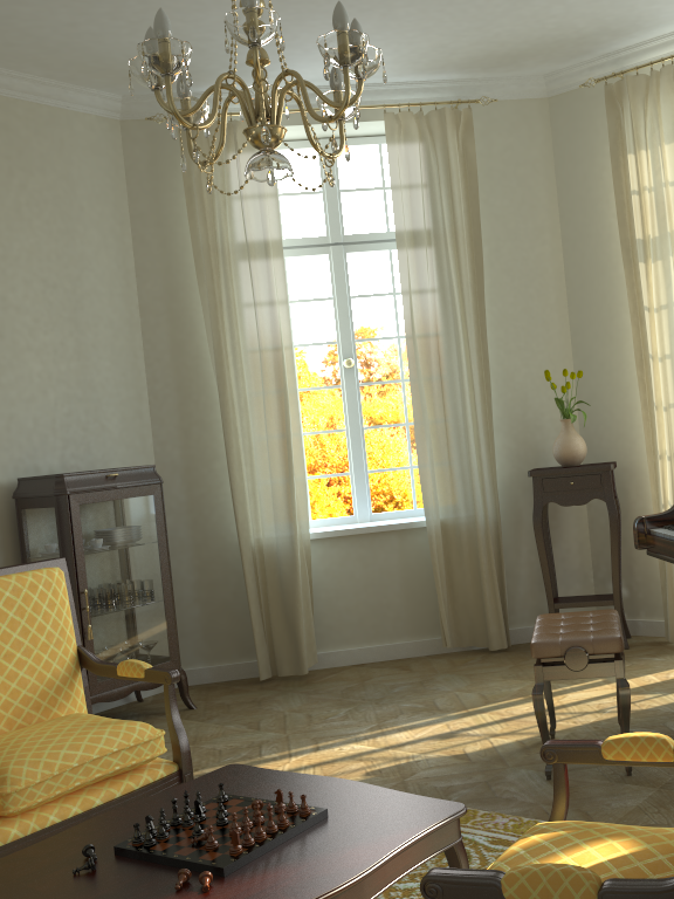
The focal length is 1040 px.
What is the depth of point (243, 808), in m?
2.509
